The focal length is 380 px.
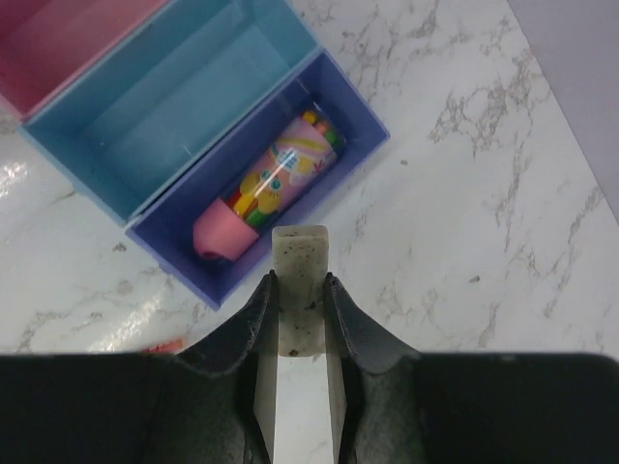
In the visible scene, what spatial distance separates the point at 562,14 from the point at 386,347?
1.228 feet

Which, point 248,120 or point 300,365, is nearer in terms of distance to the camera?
point 248,120

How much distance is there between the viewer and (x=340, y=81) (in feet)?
0.818

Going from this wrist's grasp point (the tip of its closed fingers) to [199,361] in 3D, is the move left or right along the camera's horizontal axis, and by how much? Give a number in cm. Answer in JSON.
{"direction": "left", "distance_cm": 1.8}

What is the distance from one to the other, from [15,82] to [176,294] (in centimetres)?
18.6

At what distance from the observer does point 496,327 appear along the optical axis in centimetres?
39.5

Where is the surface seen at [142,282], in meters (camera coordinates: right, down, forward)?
(-0.131, 0.040, 0.300)

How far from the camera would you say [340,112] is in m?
0.284

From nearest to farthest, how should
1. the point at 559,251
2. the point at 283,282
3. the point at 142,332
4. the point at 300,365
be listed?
the point at 283,282
the point at 142,332
the point at 300,365
the point at 559,251

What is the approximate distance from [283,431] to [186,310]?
5.85 inches

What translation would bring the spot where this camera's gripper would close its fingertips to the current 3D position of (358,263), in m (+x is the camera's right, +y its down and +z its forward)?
(0.048, 0.007, 0.196)

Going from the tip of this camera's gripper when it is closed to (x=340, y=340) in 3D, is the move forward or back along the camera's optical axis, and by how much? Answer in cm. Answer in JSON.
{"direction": "back", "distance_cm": 6.0}

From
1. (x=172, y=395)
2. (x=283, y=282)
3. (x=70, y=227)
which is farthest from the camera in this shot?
(x=70, y=227)

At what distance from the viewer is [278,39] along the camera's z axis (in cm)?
27.8

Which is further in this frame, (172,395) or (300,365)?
(300,365)

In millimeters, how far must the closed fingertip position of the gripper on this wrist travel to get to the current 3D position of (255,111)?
130

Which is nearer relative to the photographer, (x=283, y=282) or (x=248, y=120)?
(x=283, y=282)

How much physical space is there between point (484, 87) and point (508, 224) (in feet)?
0.449

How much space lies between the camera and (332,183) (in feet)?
0.883

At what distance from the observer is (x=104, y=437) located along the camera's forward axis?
0.099 ft

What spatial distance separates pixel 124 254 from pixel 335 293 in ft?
0.752

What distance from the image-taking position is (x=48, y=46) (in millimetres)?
260

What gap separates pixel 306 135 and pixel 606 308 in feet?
1.360

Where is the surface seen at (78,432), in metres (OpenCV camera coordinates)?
(-0.018, 0.016, 0.030)

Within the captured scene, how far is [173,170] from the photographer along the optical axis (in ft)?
0.958

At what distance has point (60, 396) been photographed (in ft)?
0.103

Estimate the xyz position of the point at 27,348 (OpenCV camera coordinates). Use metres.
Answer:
(-0.214, 0.088, 0.285)
